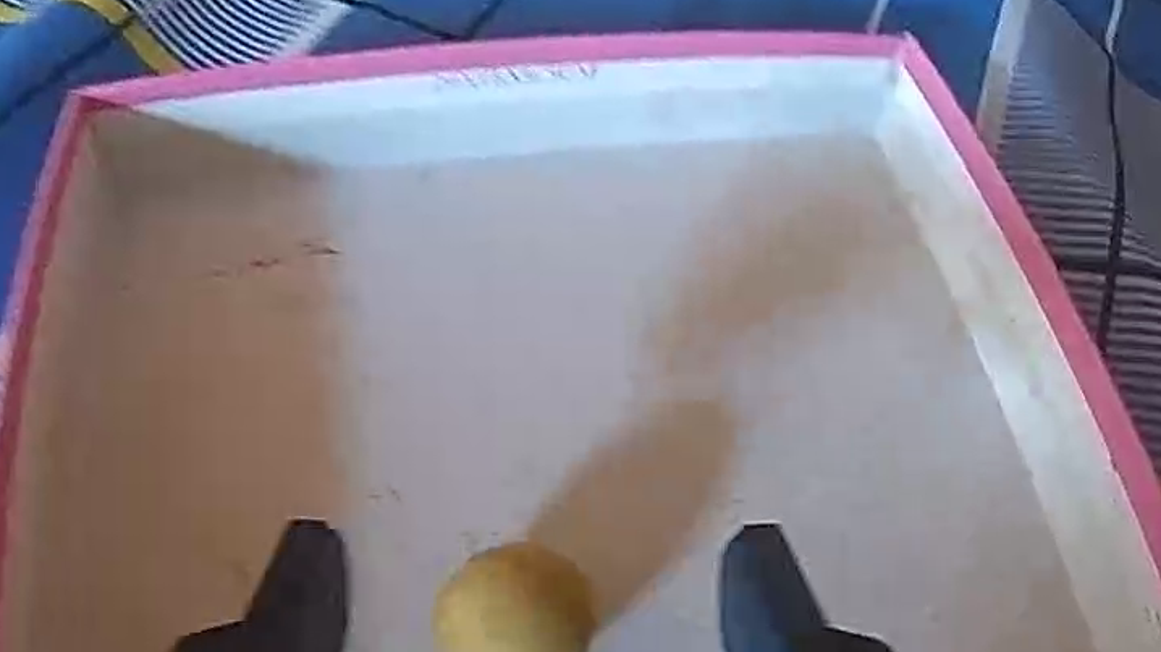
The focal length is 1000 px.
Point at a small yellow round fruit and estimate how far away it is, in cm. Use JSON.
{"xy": [515, 622], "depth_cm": 13.6}
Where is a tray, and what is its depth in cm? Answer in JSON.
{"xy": [603, 300], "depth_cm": 19.9}
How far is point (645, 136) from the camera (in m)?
0.222
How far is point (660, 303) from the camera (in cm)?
19.9
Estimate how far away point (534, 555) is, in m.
0.143
